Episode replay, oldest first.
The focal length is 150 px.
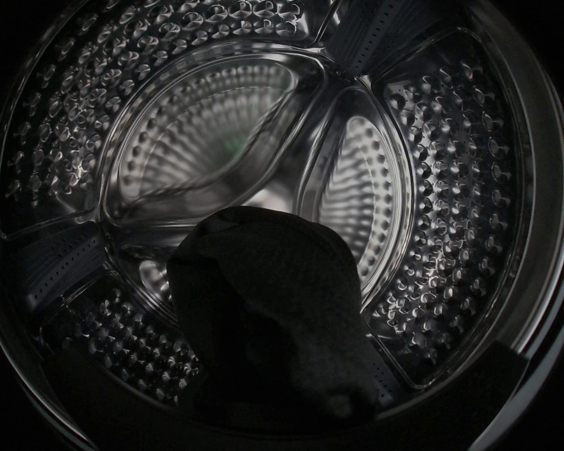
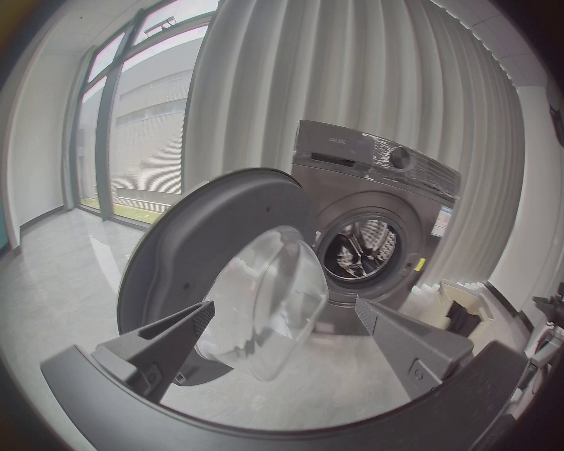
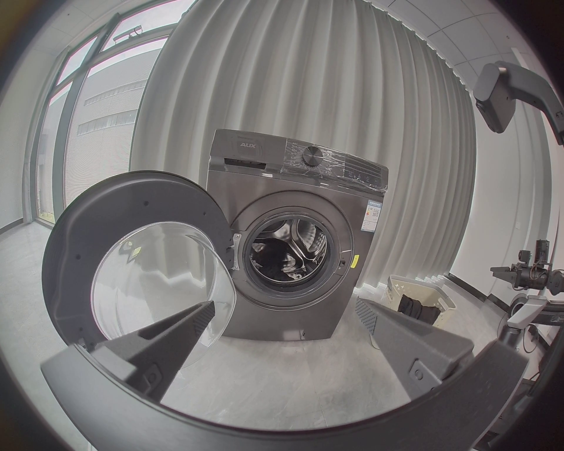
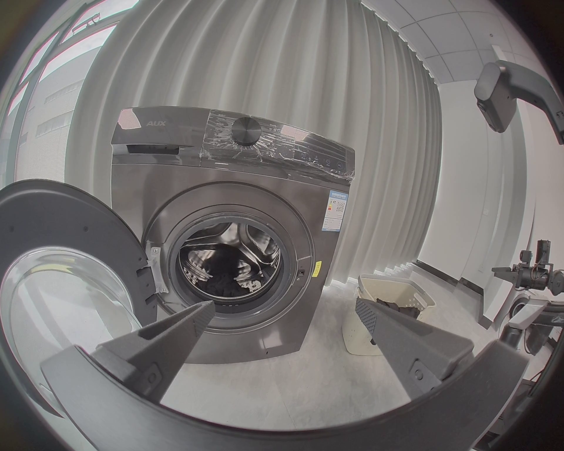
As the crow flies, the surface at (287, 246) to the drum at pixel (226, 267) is 44 centimetres.
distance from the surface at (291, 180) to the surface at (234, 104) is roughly 61 centimetres
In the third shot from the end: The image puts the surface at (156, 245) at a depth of 10 centimetres.
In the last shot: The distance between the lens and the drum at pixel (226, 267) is 70 centimetres.
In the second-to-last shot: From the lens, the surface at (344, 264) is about 53 centimetres away.
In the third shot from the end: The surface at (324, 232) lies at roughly 46 centimetres from the camera.
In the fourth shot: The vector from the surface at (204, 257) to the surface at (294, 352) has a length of 61 centimetres.
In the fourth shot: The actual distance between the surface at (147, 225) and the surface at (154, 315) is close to 22 centimetres.
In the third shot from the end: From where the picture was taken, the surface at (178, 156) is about 88 centimetres away.
